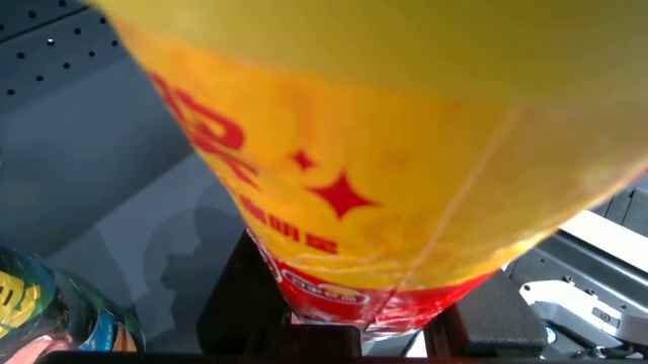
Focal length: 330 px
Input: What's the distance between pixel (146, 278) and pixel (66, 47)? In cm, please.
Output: 22.9cm.
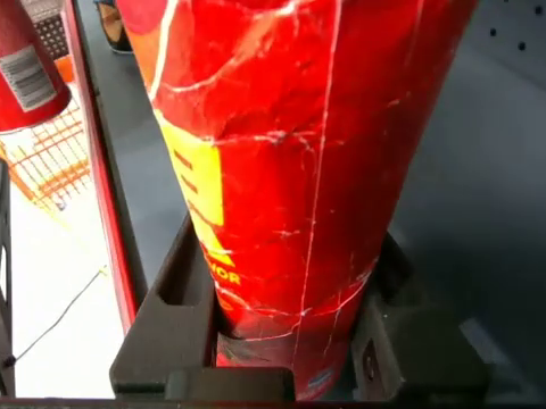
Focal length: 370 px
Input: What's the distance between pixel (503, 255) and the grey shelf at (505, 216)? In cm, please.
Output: 2.7cm.
